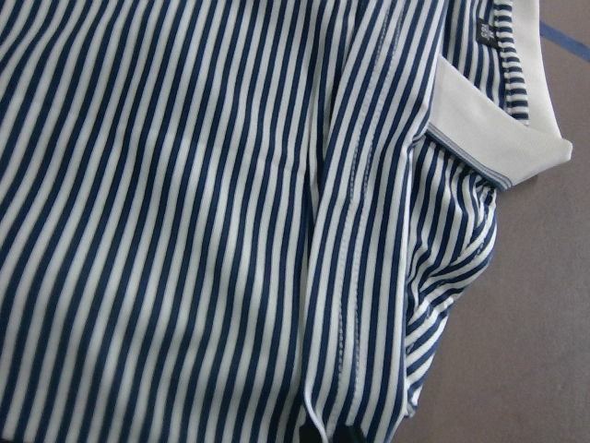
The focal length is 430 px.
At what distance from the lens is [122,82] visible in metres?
0.175

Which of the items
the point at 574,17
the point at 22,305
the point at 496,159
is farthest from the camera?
the point at 574,17

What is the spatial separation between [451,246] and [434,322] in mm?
34

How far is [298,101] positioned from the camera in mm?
192

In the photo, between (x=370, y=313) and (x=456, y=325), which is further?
(x=456, y=325)

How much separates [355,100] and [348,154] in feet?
0.085

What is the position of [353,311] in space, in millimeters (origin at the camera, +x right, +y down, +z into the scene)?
(23, 36, 168)

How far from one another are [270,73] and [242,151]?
41mm

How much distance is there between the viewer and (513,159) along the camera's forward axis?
0.208 m

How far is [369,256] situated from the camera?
174mm

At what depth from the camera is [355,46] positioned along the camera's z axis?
0.195 m

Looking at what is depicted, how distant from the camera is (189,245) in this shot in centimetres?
16.6

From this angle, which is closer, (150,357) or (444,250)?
(150,357)

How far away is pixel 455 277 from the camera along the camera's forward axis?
190 mm

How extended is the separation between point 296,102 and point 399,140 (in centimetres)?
4.9

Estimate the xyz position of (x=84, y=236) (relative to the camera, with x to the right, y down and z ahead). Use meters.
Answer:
(-0.078, 0.006, 0.156)

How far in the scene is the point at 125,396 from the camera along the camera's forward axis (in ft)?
0.494

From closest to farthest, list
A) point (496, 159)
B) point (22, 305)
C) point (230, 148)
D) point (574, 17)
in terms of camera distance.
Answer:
point (22, 305) → point (230, 148) → point (496, 159) → point (574, 17)

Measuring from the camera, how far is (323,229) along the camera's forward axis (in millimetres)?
176

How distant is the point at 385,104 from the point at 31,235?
0.151 meters

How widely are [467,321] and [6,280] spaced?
0.610 feet

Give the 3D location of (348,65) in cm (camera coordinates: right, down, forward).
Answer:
(2.4, -7.0, 19.3)

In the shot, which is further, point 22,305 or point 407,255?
point 407,255
